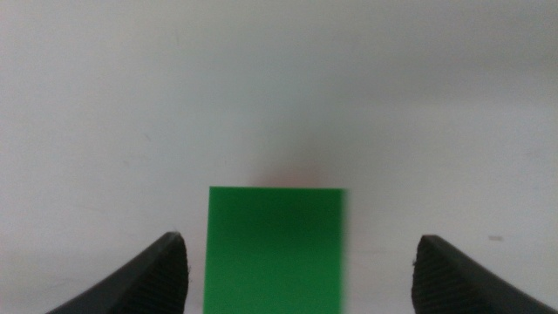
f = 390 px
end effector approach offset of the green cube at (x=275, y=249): 2 cm
